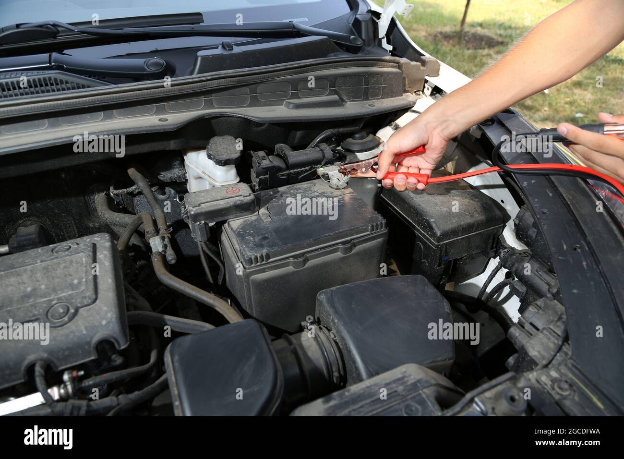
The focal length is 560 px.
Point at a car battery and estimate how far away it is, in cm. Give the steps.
Location: (300, 249)
Opposite edges: (228, 286), (376, 212)
Size in pixels = sqrt((376 - 228)^2 + (286 - 212)^2) = 165 px
Actual size ≈ 23.0 cm
Depth = focal length * actual size / size in pixels = 560 * 23.0 / 165 = 78.1 cm
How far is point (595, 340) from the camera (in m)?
0.60
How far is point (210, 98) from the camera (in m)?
0.82
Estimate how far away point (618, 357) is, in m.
0.59
